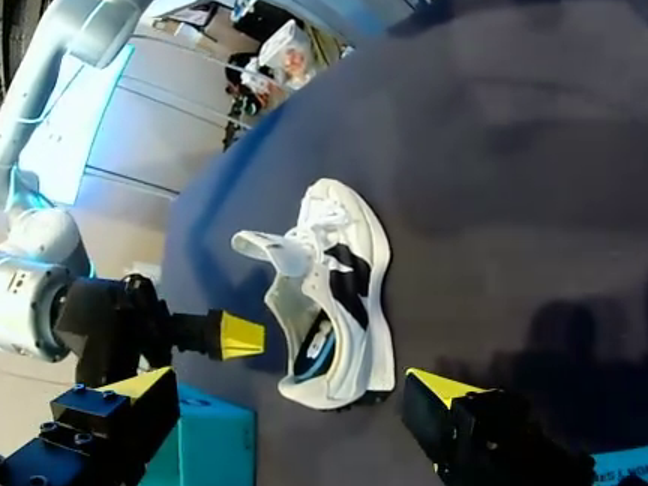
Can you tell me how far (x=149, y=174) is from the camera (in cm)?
209.1

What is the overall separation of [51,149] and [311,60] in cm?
187.6

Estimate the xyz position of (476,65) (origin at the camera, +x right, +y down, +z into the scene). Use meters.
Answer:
(0.206, -0.233, 0.336)

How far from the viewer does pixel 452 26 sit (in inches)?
14.56

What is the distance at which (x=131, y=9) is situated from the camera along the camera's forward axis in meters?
0.37

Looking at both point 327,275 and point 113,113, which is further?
point 113,113

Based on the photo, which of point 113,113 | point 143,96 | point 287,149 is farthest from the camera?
point 143,96

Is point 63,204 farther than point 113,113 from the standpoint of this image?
No

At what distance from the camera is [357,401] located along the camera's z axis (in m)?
0.35

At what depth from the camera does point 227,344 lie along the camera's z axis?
236 millimetres

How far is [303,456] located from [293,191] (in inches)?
17.16

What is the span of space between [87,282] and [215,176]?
680 mm

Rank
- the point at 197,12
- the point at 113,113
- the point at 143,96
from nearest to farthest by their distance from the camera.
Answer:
1. the point at 113,113
2. the point at 143,96
3. the point at 197,12

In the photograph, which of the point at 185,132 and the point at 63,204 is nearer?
the point at 63,204

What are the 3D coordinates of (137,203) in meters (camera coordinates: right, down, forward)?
(-1.351, -0.304, 2.016)

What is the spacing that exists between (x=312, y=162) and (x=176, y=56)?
9.128 ft

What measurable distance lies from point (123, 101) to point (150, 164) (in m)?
0.61

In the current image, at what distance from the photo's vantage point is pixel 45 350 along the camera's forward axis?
0.19 meters

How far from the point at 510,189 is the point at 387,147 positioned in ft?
0.61

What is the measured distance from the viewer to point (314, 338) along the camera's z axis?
0.33m

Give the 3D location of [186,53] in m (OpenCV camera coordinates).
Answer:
(-1.258, -1.848, 2.442)

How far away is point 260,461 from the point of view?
0.44 metres

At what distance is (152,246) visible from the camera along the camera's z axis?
210.0 cm
